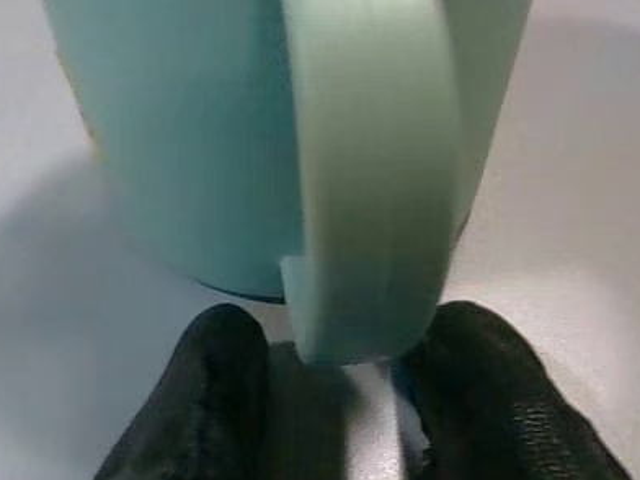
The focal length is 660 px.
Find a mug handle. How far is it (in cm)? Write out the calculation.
Position in the image: (360, 128)
Endpoints: (295, 130), (457, 123)
Size in the image = sqrt((457 - 295)^2 + (130 - 123)^2) = 162 px
Actual size: about 1.3 cm
Depth = focal length * actual size / size in the image = 660 * 1.3 / 162 = 5.3 cm
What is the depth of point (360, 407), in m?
0.102
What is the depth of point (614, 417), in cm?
10.0
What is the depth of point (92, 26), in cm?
7.9
